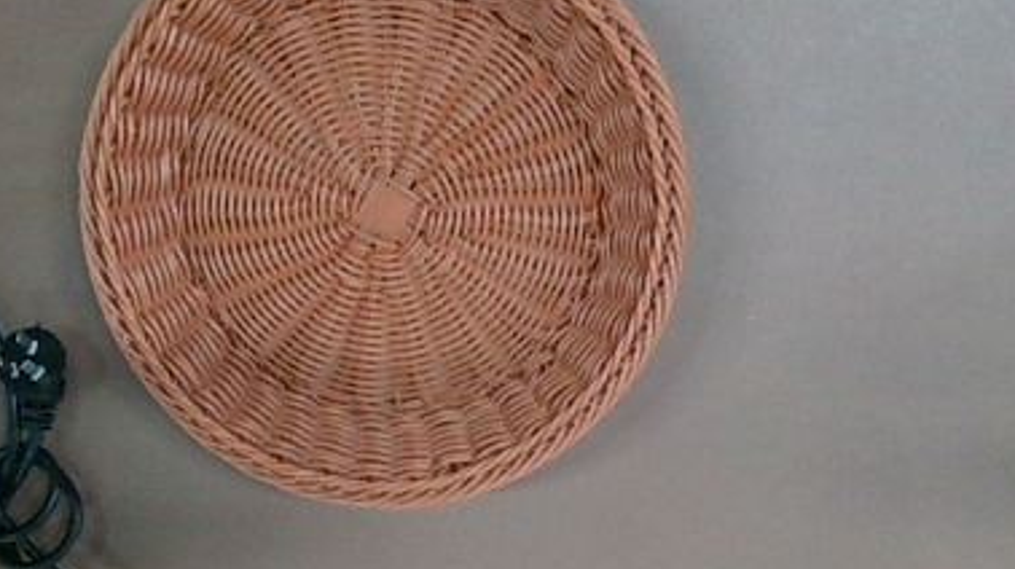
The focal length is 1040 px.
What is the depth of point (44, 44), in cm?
53.6
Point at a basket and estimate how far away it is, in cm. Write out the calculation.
Position in the image: (388, 197)
Edge pixels: (84, 197), (686, 197)
Size in pixels = 686 - 84 = 602 px
Real size: about 28.7 cm
Distance from the camera = focal length * real size / size in pixels = 1040 * 28.7 / 602 = 49.6 cm
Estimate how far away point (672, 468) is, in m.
0.583
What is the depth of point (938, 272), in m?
0.550
